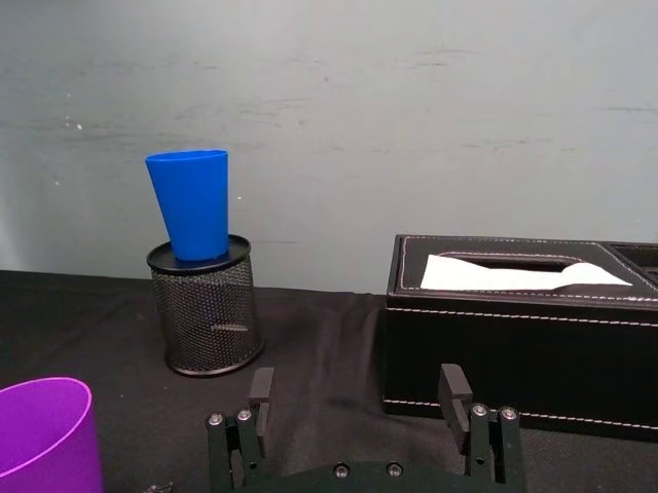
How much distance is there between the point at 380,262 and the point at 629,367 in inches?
21.22

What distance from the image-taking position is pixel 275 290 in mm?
483

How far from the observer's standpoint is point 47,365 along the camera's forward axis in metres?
0.355

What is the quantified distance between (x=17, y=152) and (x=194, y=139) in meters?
0.405

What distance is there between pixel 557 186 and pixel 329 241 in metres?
0.408

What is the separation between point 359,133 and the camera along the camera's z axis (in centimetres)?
70.3

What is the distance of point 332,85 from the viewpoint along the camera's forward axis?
68.4 centimetres

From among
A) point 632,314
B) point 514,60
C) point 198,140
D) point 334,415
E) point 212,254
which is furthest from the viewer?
point 198,140

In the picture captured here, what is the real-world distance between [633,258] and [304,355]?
0.967ft

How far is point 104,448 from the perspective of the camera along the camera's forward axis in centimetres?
26.4

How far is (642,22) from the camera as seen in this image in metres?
0.579

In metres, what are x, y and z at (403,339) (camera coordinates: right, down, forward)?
(0.050, 0.061, 0.269)

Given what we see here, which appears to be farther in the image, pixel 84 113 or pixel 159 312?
pixel 84 113

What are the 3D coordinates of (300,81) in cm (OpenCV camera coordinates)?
(-4.7, -28.4, 69.1)

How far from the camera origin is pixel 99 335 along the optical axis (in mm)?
401

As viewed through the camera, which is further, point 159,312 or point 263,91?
point 263,91

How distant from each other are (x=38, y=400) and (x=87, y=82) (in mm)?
749

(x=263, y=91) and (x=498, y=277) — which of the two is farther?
(x=263, y=91)

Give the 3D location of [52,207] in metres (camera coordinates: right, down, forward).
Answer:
(-0.597, -0.086, 0.871)

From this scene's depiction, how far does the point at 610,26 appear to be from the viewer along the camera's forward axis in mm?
586

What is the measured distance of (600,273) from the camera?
0.274m

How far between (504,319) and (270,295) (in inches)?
10.98

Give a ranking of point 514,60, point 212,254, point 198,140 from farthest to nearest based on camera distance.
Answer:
point 198,140 > point 514,60 > point 212,254
